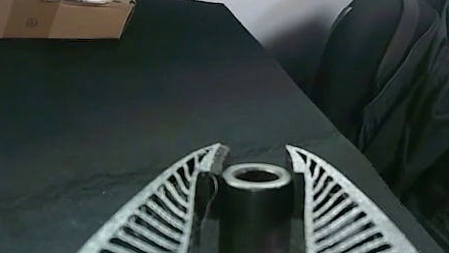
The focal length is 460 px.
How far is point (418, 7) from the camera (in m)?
0.941
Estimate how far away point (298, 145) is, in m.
0.563
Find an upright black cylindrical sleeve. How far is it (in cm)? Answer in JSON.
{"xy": [256, 236], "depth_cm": 11.7}
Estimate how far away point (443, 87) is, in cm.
101.2
